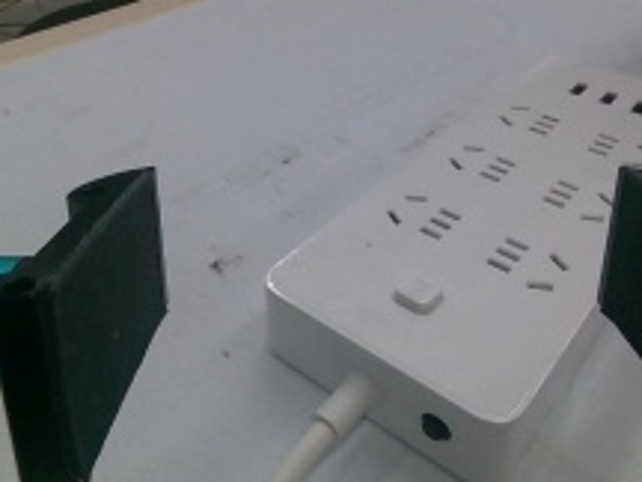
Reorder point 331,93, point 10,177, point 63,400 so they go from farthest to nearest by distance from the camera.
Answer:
point 331,93, point 10,177, point 63,400

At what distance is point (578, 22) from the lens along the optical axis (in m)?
0.434

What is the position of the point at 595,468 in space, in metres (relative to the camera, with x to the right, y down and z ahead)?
(0.078, 0.064, 0.186)

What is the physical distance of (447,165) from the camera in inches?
9.85

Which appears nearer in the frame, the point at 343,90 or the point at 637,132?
the point at 637,132

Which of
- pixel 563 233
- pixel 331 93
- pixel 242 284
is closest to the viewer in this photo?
pixel 563 233

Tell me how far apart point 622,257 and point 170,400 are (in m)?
0.147

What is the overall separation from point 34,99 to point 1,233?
12.1 centimetres

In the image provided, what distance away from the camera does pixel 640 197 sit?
97 mm

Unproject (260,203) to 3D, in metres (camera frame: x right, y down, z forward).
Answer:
(-0.027, -0.017, 0.283)

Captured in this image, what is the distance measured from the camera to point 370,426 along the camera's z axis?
0.647 ft

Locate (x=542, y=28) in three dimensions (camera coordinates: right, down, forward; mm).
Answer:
(150, -145, 428)

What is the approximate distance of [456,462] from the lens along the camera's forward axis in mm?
180

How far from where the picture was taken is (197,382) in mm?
211

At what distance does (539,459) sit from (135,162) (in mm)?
219

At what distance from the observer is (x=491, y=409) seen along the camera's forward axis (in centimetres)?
16.6

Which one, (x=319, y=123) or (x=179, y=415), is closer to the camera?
(x=179, y=415)

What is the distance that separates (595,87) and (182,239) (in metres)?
0.201

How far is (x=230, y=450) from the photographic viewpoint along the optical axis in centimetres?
19.3

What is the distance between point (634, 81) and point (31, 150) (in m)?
0.296

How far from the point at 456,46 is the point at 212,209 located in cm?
21.6

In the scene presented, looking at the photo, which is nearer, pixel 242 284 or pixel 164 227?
pixel 242 284

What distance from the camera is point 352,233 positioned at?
0.219m
